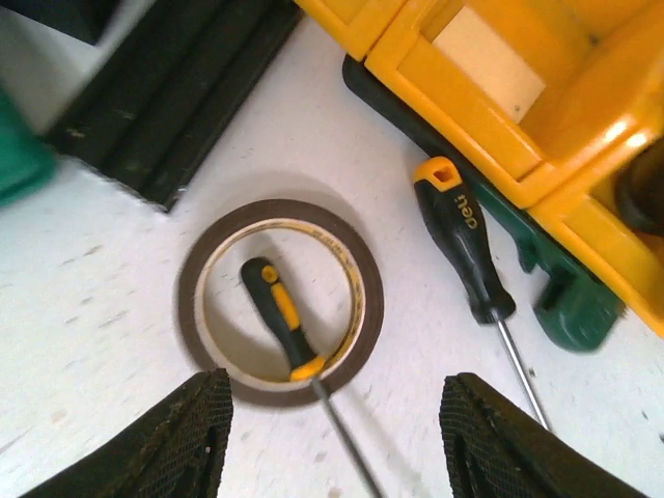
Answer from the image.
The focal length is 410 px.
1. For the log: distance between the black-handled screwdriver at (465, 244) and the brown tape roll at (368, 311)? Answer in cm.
6.3
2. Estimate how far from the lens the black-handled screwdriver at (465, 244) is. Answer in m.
0.213
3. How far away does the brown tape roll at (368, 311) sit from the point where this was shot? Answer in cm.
20.0
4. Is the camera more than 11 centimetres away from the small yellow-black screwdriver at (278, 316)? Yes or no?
Yes.
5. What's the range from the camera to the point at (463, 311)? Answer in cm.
23.6
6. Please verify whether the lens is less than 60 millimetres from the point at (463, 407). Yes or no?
No.
